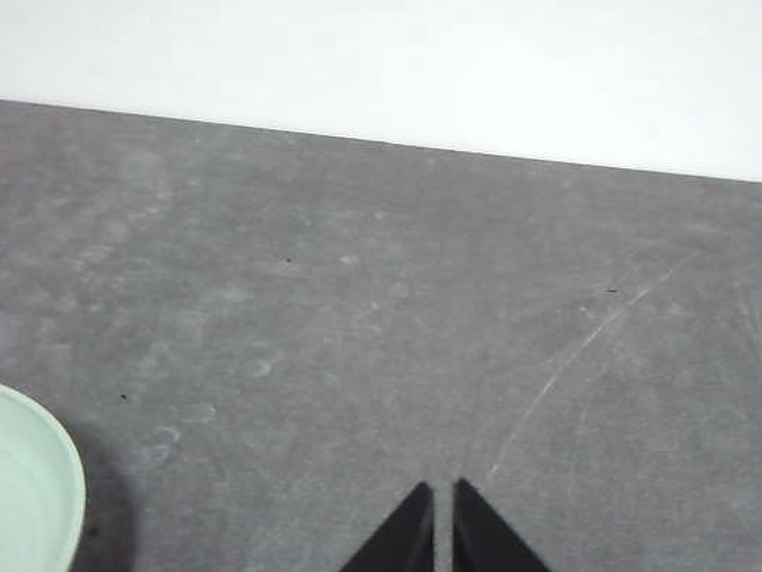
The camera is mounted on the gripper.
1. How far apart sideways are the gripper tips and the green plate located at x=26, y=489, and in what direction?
15.7 centimeters left.
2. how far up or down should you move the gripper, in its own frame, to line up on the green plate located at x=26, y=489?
6.9 centimeters down.
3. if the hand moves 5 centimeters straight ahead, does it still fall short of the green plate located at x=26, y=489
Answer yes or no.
Yes.
